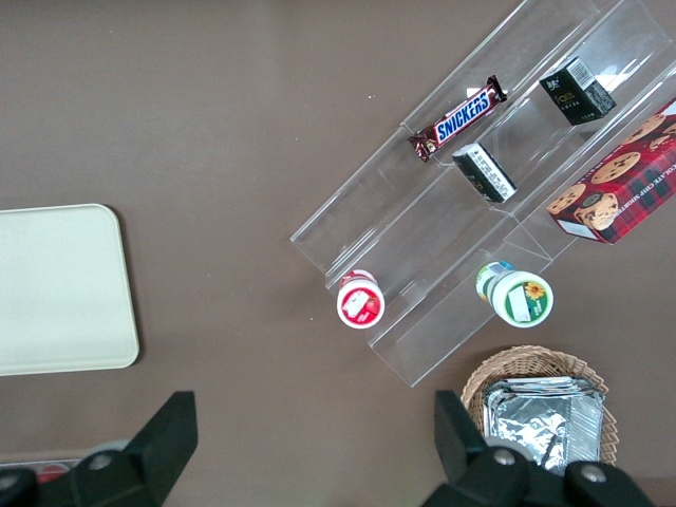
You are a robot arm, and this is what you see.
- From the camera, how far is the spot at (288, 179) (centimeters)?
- ~61.3 centimeters
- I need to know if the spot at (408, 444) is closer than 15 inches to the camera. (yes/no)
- no
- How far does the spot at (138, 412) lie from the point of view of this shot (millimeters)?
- ~680 millimeters
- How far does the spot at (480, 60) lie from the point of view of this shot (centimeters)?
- ~57.6 centimeters
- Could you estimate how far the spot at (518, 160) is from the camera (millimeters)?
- ~596 millimeters
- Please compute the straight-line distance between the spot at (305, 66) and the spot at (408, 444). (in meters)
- ~0.596 meters
